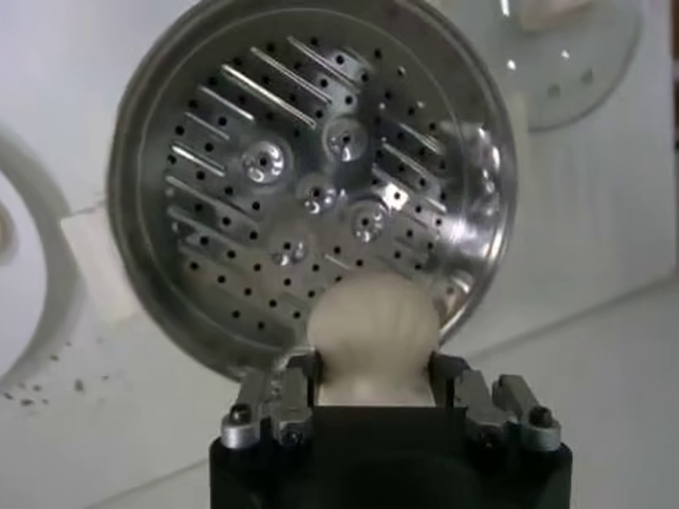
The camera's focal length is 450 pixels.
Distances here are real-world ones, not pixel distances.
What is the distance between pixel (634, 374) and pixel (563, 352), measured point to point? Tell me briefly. Around 9.3 cm, point to point.
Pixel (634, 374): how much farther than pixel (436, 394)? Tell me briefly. 30.8 cm more distance.
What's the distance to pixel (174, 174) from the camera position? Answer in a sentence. Its depth is about 35.8 cm.
